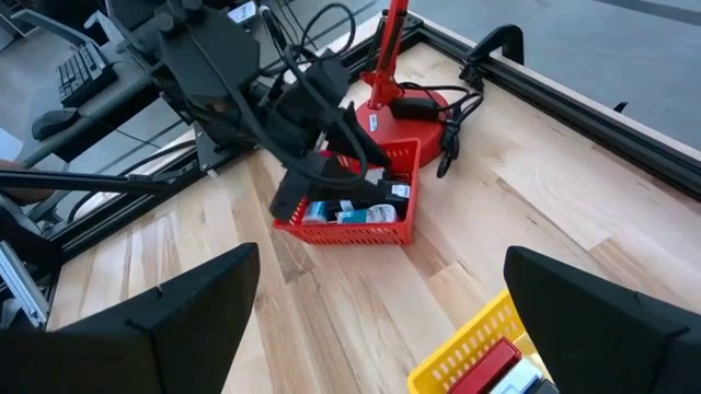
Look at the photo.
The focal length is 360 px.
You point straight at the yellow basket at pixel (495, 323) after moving 9.5 cm right and 12.0 cm down.
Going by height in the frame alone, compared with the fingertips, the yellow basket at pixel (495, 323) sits lower.
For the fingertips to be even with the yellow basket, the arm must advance 11.4 cm.
